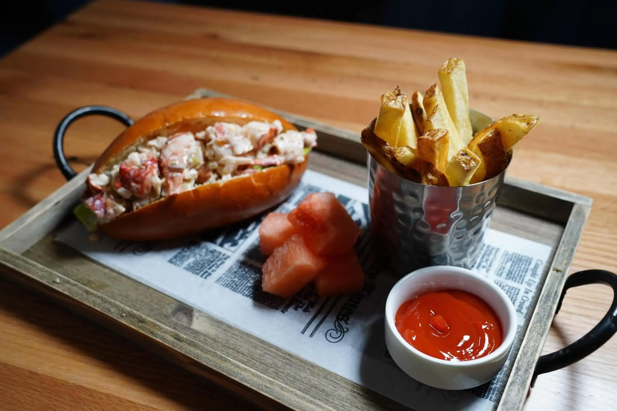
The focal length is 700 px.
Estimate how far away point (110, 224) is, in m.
0.455
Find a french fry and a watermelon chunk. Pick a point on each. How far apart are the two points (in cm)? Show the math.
French fry: at (456, 96), depth ≈ 39.4 cm
Watermelon chunk: at (324, 224), depth ≈ 41.6 cm
Gap in the image plane ≈ 10.4 cm
Depth gap = 41.6 − 39.4 = 2.2 cm
Straight-line distance = √(gap in the image plane² + depth gap²) = √(10.4² + 2.2²) = 10.6 cm
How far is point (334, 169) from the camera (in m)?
0.524
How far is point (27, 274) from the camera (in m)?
0.419
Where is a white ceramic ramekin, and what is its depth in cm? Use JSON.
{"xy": [443, 366], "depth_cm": 34.7}
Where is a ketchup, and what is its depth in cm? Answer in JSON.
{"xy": [450, 325], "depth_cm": 36.7}
